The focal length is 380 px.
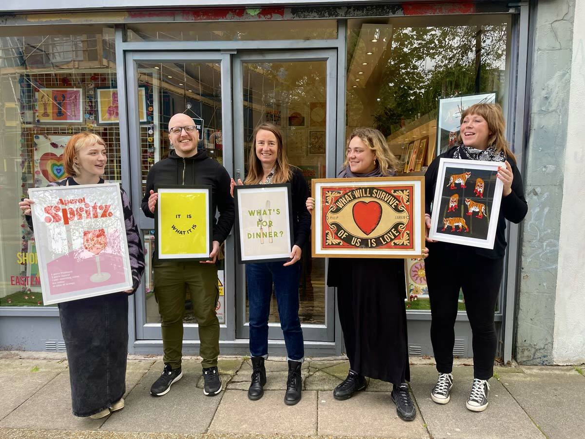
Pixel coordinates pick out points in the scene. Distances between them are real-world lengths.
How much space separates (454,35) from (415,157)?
1181mm

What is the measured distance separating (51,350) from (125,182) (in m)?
1.84

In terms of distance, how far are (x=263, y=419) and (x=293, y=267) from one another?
106cm

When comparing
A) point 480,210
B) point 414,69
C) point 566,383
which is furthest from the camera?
point 414,69

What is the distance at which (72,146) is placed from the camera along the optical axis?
242 cm

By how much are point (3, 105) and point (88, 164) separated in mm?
2313

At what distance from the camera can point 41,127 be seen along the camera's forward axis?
12.7 ft

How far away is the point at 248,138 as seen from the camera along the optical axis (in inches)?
142

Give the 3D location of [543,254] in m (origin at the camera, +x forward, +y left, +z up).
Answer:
(3.33, -2.20, -0.31)

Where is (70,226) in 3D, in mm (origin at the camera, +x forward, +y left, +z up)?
(2405, 1407, -45)

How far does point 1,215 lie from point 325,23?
372 centimetres

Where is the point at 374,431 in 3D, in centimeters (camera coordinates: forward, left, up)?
(247, -53, -138)

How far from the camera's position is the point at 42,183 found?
12.8 feet

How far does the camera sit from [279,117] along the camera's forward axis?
3.73 meters

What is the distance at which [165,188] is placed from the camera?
2665mm

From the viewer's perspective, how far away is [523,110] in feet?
10.7

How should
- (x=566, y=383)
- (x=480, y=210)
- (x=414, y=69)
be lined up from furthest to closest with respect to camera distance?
(x=414, y=69) → (x=566, y=383) → (x=480, y=210)

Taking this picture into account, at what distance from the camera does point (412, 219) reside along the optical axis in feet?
8.22

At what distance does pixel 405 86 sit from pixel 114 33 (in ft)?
9.30

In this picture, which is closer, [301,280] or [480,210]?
[480,210]

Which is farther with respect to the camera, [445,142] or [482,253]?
[445,142]

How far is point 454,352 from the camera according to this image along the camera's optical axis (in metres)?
3.56

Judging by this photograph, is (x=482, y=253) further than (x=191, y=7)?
No
